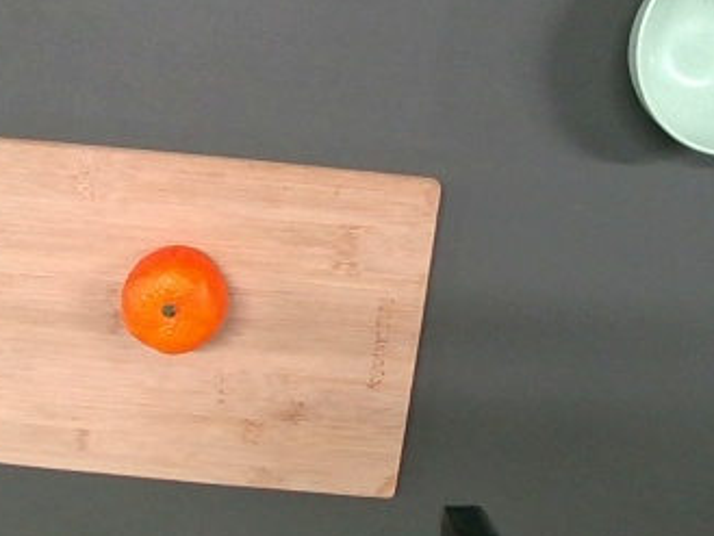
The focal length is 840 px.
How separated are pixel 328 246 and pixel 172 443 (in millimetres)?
185

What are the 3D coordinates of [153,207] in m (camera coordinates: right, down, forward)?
(-0.138, -0.041, 0.555)

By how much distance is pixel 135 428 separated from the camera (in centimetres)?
59.7

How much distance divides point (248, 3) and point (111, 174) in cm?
14.4

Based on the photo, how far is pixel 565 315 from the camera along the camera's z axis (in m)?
0.62

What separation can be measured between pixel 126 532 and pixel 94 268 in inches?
8.33

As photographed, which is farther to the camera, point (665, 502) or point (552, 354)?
point (665, 502)

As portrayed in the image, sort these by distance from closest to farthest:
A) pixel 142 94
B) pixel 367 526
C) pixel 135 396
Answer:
pixel 142 94 < pixel 135 396 < pixel 367 526

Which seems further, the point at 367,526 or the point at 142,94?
the point at 367,526

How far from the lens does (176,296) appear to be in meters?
0.52

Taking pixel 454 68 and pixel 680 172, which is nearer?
pixel 454 68

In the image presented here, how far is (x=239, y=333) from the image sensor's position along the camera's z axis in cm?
58.6

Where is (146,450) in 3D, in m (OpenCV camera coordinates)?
(-0.154, 0.133, 0.602)

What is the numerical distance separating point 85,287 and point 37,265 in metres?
0.04

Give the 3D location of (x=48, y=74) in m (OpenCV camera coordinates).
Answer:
(-0.205, -0.129, 0.536)

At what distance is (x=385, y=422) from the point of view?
61.5 cm

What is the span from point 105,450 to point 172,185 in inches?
7.97

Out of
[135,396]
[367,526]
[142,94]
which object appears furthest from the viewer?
[367,526]

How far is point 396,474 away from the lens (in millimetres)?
628

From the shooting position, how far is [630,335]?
2.066 ft

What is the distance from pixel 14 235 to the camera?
550mm

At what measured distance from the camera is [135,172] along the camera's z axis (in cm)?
54.8

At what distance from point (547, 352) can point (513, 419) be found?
5.6cm
